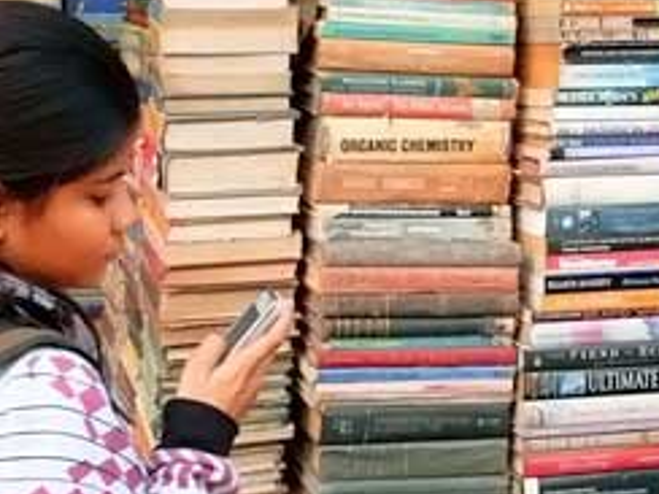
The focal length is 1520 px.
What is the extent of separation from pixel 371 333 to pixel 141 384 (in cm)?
45

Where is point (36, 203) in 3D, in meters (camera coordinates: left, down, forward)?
(0.24, -0.04, 1.29)

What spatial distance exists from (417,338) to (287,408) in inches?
10.0

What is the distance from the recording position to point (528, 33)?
100 inches

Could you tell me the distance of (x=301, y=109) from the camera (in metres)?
2.56

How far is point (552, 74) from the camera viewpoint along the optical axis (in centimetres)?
244

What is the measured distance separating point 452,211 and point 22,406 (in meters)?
1.37

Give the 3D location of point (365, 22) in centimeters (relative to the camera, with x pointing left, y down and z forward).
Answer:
(-6, -35, 244)

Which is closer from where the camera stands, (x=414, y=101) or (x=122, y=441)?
(x=122, y=441)

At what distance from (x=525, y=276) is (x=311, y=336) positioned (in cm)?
36

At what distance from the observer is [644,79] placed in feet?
8.01

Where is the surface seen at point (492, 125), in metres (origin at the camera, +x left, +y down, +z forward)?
(-0.27, -0.20, 2.47)

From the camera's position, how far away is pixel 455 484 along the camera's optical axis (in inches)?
96.7

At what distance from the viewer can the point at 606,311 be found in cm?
246

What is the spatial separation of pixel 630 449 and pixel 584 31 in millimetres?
688

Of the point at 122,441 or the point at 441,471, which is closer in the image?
the point at 122,441

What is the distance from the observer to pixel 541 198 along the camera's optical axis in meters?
2.44

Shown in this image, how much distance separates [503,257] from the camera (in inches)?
96.8

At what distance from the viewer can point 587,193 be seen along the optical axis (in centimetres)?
243

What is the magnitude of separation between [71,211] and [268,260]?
1172 millimetres
